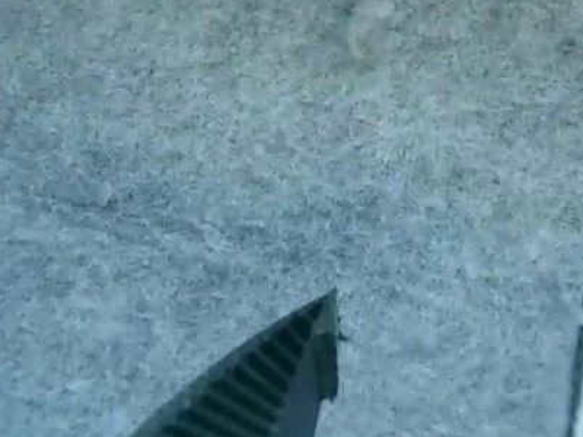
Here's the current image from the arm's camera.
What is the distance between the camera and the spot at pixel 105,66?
about 0.227 meters
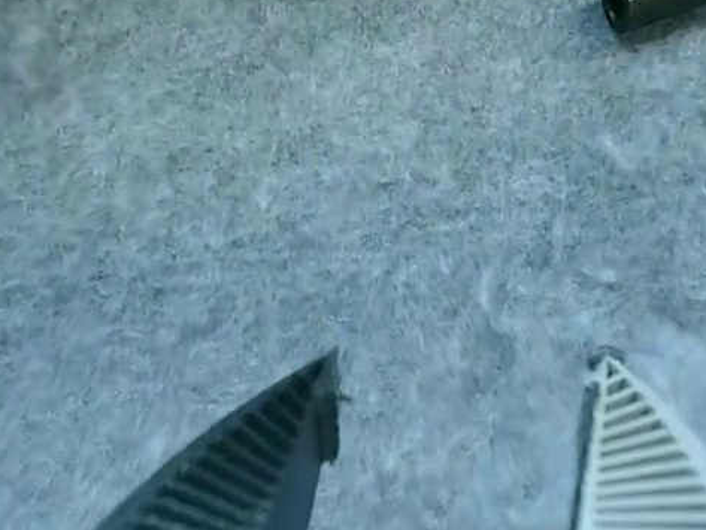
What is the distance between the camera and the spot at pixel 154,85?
about 0.221 meters
